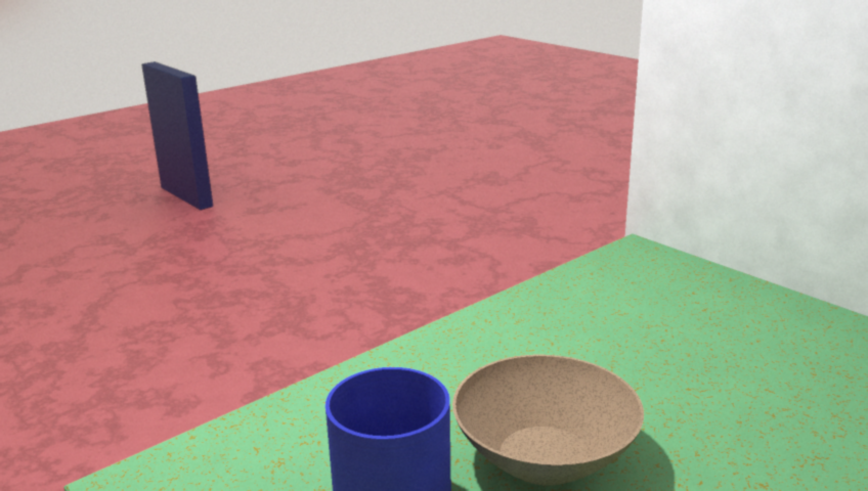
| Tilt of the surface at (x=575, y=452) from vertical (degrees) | 90 |
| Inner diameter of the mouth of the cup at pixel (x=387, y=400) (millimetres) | 93 |
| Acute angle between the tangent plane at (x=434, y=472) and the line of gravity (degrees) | 0 |
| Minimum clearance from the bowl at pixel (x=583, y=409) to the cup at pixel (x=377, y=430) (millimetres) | 13 |
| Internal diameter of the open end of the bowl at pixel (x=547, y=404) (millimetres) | 161 |
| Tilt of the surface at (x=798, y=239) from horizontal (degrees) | 90 |
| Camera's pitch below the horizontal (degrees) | 24 |
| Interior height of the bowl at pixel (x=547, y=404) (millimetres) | 53 |
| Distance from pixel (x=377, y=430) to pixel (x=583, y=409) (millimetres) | 198 |
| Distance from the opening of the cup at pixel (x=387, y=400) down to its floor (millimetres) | 97 |
